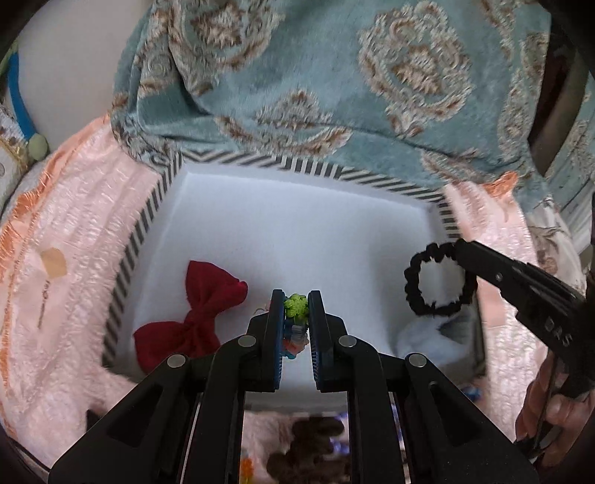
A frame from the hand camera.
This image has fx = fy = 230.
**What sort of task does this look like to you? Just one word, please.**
Tidying

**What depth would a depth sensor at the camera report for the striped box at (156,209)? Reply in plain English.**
From the viewpoint of this photo, the striped box at (156,209) is 190 mm away.

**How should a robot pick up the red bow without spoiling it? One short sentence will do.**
Grip it gently by its pinched middle so the soft loops don't get crushed.

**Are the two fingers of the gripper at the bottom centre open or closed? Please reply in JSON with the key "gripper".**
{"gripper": "slightly open"}

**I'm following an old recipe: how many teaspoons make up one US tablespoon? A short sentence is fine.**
One US tablespoon equals three teaspoons.

